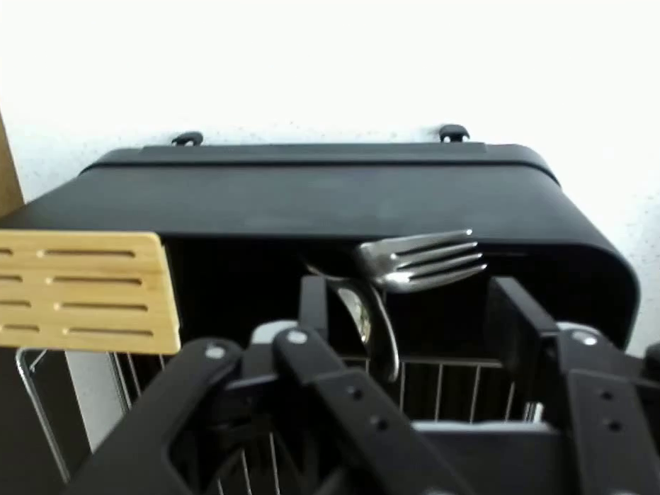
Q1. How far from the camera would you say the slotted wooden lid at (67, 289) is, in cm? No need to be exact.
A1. Roughly 24 cm

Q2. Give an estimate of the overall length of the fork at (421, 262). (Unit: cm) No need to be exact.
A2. Roughly 5 cm

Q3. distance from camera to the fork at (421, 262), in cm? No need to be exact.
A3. Roughly 21 cm

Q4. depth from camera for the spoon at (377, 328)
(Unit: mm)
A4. Roughly 230 mm

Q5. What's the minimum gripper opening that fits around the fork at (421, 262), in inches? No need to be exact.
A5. Roughly 1 in

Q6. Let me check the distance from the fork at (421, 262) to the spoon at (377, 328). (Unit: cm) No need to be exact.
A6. Roughly 4 cm

